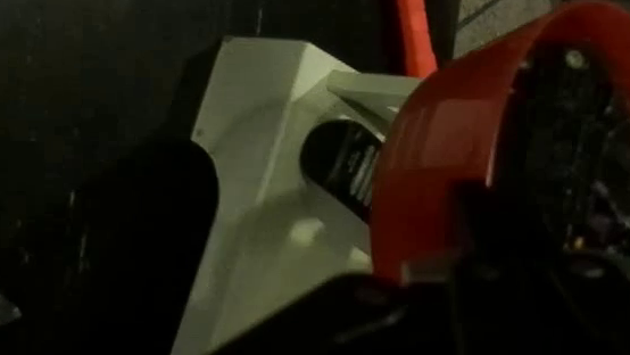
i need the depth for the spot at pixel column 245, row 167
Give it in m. The spot at pixel column 245, row 167 sits about 0.543 m away.
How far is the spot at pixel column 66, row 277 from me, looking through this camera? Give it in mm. About 541 mm.
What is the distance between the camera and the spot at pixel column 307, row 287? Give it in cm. 56.8 cm or so.
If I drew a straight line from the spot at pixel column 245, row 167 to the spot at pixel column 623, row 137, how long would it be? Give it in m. Just about 0.359 m.
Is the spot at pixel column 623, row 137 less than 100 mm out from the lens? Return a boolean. False
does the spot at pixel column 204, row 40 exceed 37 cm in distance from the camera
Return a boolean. True
